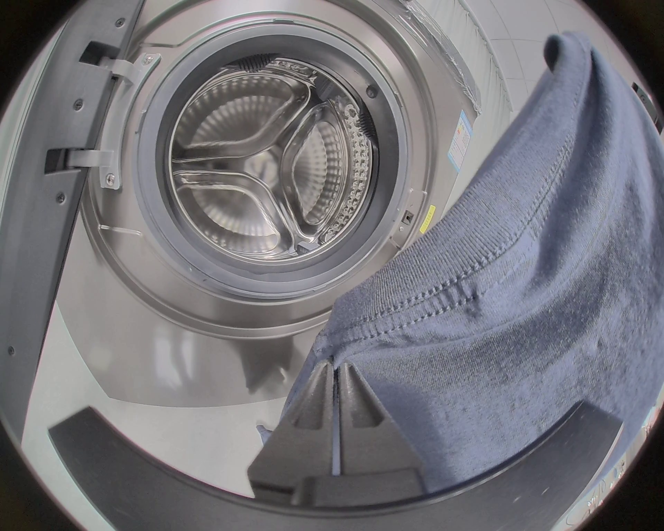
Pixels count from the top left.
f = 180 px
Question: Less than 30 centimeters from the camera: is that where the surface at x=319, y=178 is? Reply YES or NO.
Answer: NO

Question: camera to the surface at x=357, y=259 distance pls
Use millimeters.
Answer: About 273 millimeters from the camera.

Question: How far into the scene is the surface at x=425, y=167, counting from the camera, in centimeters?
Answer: Depth: 25.6 centimeters.

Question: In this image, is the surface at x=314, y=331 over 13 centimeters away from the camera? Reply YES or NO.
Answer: YES

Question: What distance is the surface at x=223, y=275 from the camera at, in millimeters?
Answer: Its depth is about 185 millimeters.

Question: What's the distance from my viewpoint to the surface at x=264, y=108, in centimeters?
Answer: 33.3 centimeters.

